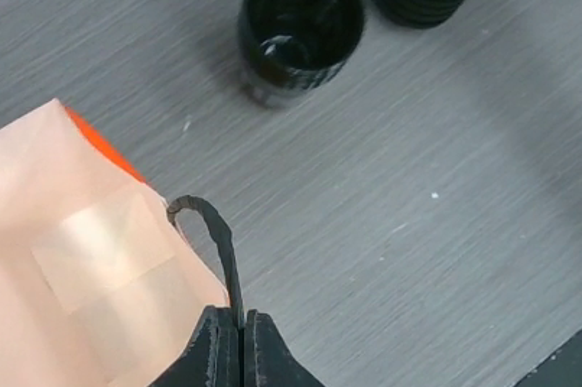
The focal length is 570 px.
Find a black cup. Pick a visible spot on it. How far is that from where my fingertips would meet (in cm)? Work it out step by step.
Where the fingertips would meet: at (238, 318), depth ≈ 14.9 cm
Black cup: at (302, 13), depth ≈ 45.0 cm
Ahead = object depth - fingertip depth = 45.0 - 14.9 = 30.1 cm
Right of the fingertips ≈ 4.4 cm
Down from the fingertips ≈ -20.5 cm
Distance = sqrt(ahead^2 + right^2 + down^2) = sqrt(30.1^2 + 4.4^2 + (-20.5)^2) = 36.7 cm
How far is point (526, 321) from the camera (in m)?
0.541
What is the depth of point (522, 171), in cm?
54.9
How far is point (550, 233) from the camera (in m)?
0.550
